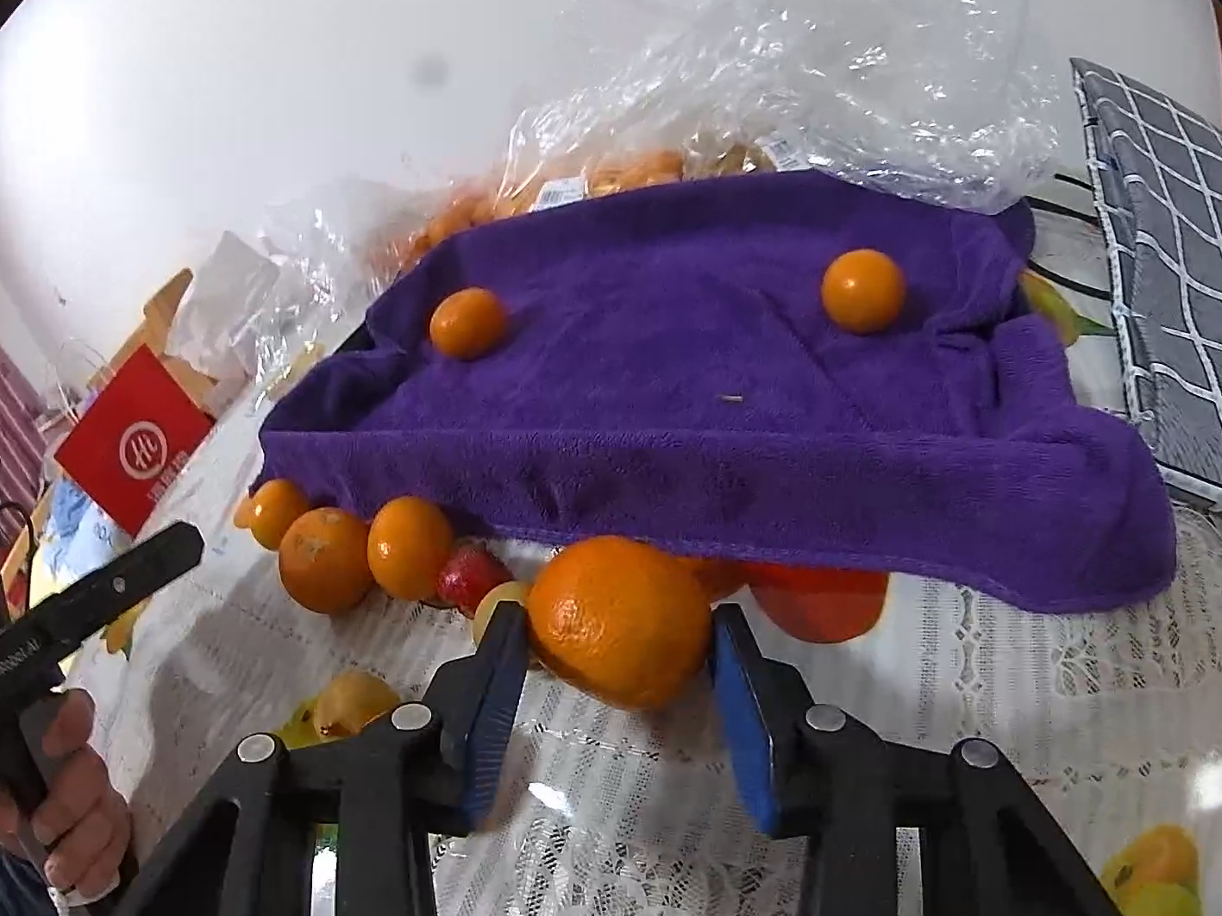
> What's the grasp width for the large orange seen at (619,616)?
0.041 meters
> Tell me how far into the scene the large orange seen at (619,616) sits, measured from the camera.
0.106 meters
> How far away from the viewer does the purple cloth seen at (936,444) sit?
0.104 meters
